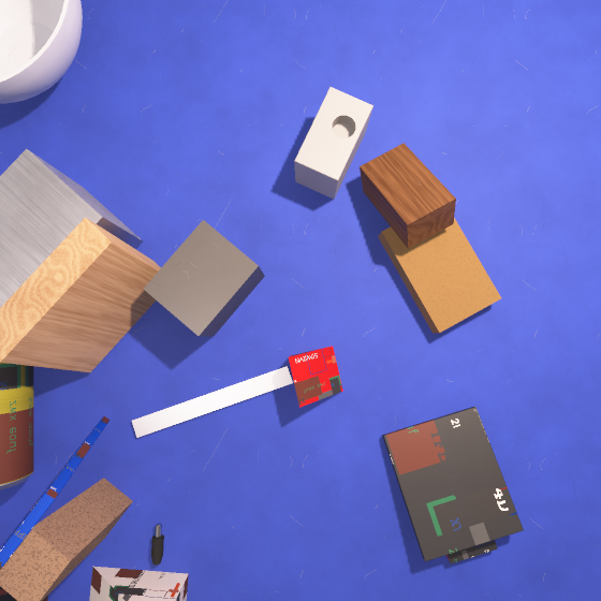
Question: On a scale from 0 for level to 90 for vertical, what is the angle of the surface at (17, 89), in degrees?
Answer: 79

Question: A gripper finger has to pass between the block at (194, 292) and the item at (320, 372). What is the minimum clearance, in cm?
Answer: 7

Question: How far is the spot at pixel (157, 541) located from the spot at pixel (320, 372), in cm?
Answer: 21

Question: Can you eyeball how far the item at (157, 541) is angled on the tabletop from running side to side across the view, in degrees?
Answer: 88

